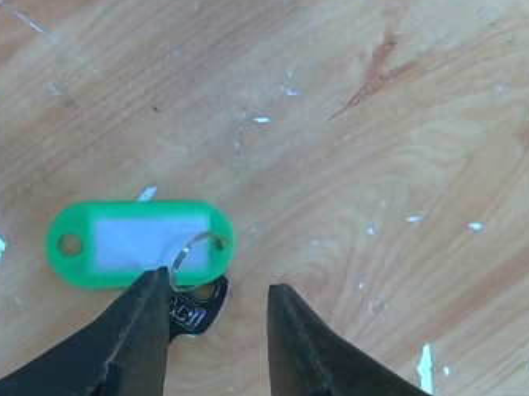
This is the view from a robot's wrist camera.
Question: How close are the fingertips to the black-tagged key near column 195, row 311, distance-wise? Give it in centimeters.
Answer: Roughly 2.1 cm.

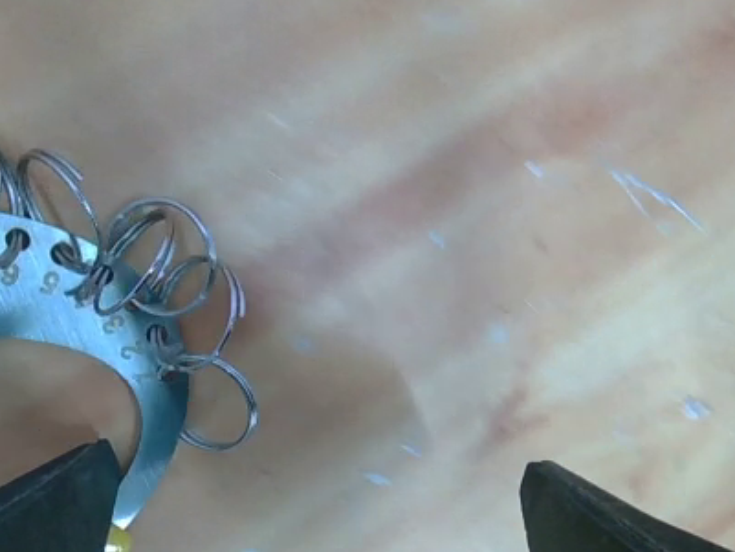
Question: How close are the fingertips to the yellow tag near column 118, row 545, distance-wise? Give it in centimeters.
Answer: Roughly 4.7 cm.

